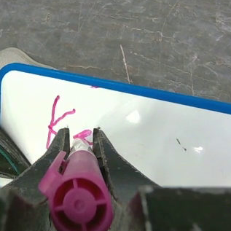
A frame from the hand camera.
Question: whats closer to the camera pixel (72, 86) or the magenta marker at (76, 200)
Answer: The magenta marker at (76, 200)

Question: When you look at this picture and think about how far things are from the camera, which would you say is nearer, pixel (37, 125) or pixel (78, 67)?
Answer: Pixel (37, 125)

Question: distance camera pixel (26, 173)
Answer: 9.1 cm

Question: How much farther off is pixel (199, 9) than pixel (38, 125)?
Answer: 17.9 cm

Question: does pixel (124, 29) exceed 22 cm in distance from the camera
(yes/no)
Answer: Yes

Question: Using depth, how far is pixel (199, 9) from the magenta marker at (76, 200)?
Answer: 39.3 cm

